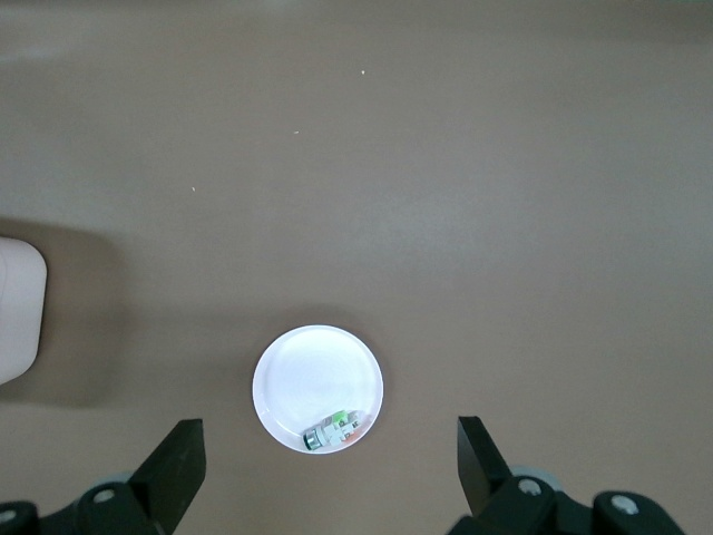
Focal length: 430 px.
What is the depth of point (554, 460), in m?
0.639
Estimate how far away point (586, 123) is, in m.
0.629
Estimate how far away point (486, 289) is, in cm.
63.1
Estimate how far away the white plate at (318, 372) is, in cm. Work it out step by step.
Physical size ≈ 18.4 cm
Opposite edges: (253, 389), (382, 389)
Size in pixels = 382 − 253 = 129 px
Depth = focal length × physical size ÷ size in pixels = 430 × 18.4 ÷ 129 = 61.3 cm
